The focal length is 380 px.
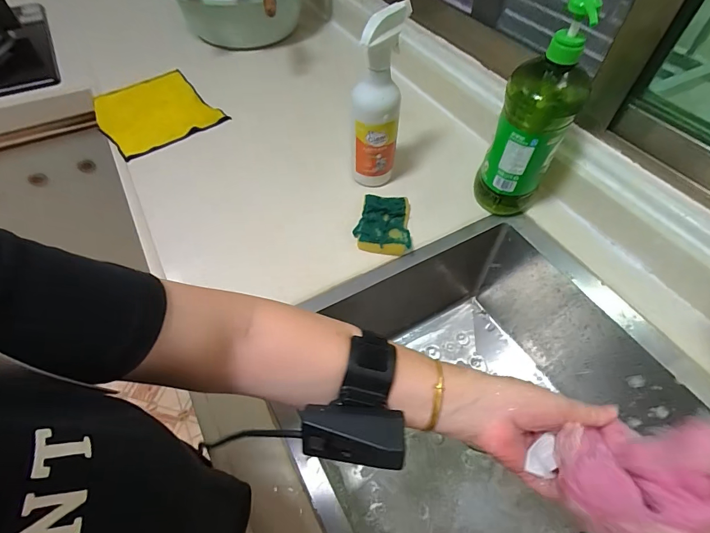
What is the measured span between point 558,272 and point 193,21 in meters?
0.876

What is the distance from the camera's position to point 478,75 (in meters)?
0.664

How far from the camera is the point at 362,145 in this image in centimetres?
54.9

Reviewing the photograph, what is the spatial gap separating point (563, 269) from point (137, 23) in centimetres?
130.3

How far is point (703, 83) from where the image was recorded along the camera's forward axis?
70.3 cm

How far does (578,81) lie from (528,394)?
1.317 ft

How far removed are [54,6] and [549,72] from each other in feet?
4.163

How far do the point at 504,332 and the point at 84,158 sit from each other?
0.965 metres

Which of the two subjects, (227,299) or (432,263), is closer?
(227,299)

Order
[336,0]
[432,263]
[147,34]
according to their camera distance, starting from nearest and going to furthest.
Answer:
[432,263] < [336,0] < [147,34]

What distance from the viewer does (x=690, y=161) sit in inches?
24.45

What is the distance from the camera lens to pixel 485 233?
0.576 m

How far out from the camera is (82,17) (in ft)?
3.410

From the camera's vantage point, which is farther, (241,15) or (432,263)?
(241,15)

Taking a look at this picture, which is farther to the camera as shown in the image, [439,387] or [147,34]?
[147,34]

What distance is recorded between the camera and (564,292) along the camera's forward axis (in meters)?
0.537

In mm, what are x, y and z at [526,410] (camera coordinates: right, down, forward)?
(131, 110, 291)

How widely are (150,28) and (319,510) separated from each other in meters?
1.331

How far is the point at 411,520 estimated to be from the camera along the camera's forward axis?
20.09 inches

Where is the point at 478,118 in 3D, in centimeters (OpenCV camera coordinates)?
(22.1, -26.5, 68.7)

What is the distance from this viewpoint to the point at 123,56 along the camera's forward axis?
110.8 centimetres

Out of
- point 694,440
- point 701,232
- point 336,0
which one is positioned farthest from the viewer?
point 336,0

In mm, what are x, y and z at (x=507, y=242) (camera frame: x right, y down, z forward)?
(237, -38, 594)
